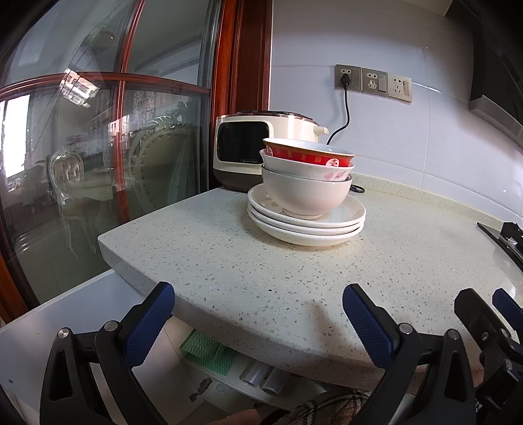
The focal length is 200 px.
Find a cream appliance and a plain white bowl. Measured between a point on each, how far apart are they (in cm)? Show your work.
Cream appliance: at (242, 131), depth ≈ 32.7 cm
Plain white bowl: at (302, 198), depth ≈ 18.6 cm
Offset across the image ≈ 15.6 cm
Depth offset = 32.7 - 18.6 = 14.1 cm
Total distance = √(offset across the image² + depth offset²) = √(15.6² + 14.1²) = 21.0 cm
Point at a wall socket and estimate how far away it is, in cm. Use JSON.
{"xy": [373, 78], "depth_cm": 39.6}
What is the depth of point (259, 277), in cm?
15.4
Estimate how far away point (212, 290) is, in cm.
13.6
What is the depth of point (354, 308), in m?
0.091
